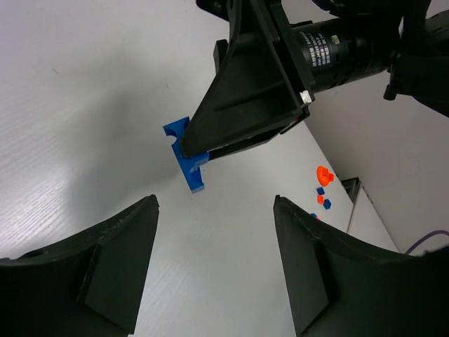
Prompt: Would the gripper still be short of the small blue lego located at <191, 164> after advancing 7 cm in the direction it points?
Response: No

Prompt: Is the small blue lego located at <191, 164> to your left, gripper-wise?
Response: Yes

